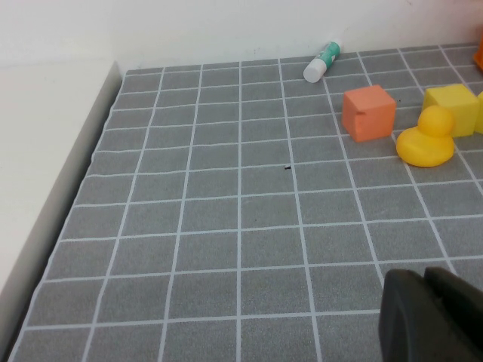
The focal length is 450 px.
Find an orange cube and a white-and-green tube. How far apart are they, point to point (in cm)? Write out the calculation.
Orange cube: at (368, 114), depth ≈ 44.1 cm
White-and-green tube: at (323, 60), depth ≈ 57.7 cm
Difference across the image ≈ 9.1 cm
Depth difference = 57.7 - 44.1 = 13.6 cm
Total distance = √(difference across the image² + depth difference²) = √(9.1² + 13.6²) = 16.4 cm
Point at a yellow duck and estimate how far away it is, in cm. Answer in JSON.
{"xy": [426, 137], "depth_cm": 41.3}
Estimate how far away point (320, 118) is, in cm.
50.5
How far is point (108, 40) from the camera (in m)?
0.634
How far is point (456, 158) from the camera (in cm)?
42.4
